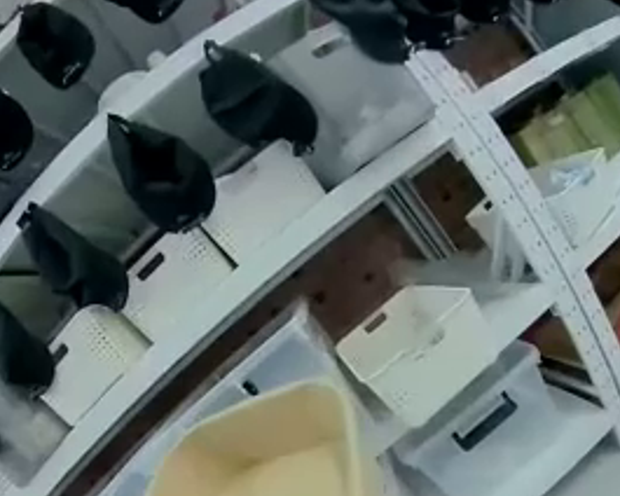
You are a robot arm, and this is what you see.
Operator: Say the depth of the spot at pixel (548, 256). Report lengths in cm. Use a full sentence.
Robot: The spot at pixel (548, 256) appears at a camera distance of 68.2 centimetres.
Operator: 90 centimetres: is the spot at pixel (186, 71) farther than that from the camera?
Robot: No.
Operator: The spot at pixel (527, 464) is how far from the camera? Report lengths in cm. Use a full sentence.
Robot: Along the camera's viewing axis, the spot at pixel (527, 464) is 69.8 centimetres out.
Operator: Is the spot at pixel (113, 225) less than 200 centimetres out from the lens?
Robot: Yes.
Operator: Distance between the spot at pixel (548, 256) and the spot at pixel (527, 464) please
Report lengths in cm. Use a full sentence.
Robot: A string stretched from the spot at pixel (548, 256) to the spot at pixel (527, 464) would measure 55.7 centimetres.
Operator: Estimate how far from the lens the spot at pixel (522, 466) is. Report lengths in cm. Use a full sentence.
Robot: The range from the camera to the spot at pixel (522, 466) is 69.9 centimetres.
